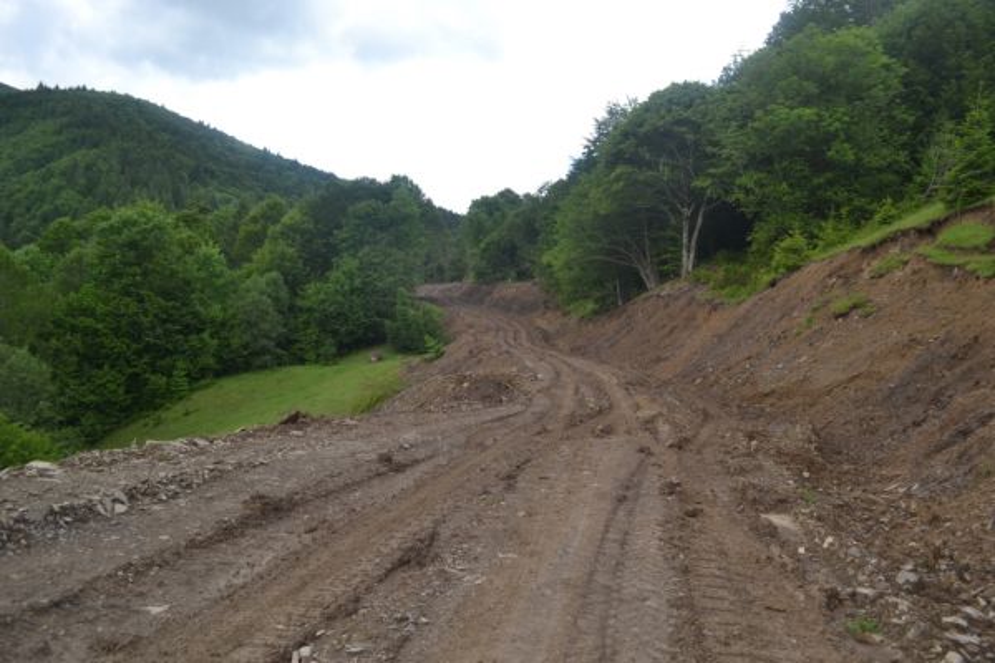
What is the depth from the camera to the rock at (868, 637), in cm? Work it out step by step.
Opposite edges: (852, 632), (884, 639)
Physical size across the view: about 29.5 cm
Size in pixels = sqrt((884 - 852)^2 + (639 - 632)^2) = 33 px
Focal length: about 680 px
Depth = focal length * physical size / size in pixels = 680 * 29.5 / 33 = 607.9 cm
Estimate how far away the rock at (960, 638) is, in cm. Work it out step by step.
Opposite edges: (944, 634), (980, 641)
Physical size across the view: about 33.2 cm
Size in pixels = sqrt((980 - 944)^2 + (641 - 634)^2) = 37 px
Depth = focal length * physical size / size in pixels = 680 * 33.2 / 37 = 610.2 cm
